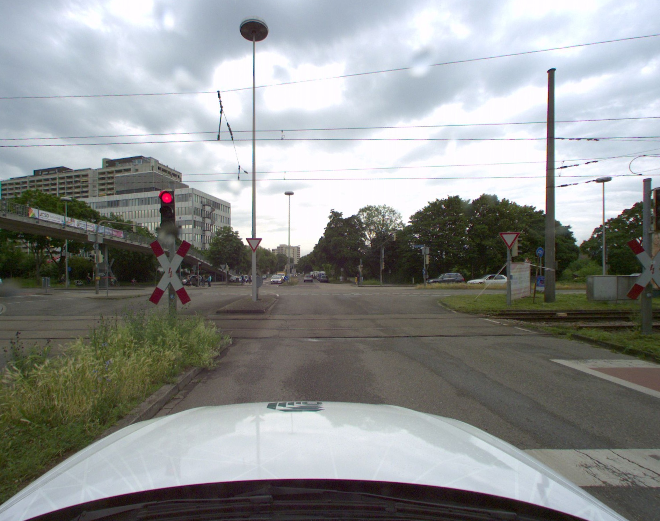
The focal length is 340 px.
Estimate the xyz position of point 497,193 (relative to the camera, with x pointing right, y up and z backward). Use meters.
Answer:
(25.78, 10.23, -57.24)

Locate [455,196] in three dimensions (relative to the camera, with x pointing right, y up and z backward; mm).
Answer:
(19670, 10031, -57296)

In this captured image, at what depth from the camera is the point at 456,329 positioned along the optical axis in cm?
981

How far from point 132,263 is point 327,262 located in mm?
39155

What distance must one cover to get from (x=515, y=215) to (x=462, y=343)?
5419 centimetres

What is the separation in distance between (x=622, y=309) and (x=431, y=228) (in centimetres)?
3895

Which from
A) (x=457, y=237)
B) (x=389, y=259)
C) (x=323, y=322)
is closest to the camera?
(x=323, y=322)

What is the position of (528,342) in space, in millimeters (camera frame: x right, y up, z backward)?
(4280, -1778, -7917)

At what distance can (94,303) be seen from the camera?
16020 millimetres

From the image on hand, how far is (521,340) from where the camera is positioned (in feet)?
26.8

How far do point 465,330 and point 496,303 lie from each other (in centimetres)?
786

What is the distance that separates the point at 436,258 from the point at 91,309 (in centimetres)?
4947

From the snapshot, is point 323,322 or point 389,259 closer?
point 323,322

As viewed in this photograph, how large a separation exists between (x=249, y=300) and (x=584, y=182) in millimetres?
16375

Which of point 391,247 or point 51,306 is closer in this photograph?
point 51,306

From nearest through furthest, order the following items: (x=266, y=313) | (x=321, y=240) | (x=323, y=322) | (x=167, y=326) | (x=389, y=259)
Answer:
1. (x=167, y=326)
2. (x=323, y=322)
3. (x=266, y=313)
4. (x=389, y=259)
5. (x=321, y=240)

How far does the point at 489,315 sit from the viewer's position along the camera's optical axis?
1359cm

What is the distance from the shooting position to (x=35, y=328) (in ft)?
29.8

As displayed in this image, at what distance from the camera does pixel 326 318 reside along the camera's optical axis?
1190 centimetres

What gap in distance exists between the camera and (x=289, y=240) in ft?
173

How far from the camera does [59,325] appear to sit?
31.4ft

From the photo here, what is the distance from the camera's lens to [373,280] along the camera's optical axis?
191 ft
